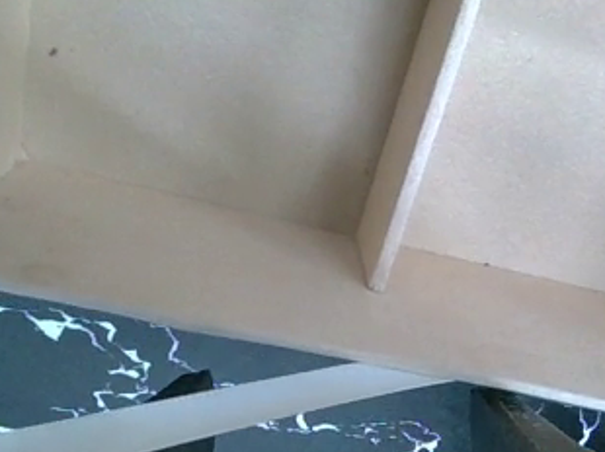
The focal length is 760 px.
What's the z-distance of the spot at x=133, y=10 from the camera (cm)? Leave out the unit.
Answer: 15.7
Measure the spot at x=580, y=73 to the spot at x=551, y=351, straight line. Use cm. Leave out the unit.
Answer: 6.1
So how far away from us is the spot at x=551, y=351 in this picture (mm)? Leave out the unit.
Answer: 142
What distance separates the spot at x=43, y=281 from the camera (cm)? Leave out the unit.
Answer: 12.1
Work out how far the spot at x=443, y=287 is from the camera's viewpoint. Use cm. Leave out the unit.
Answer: 15.9
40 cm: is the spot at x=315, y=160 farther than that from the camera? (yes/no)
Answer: no
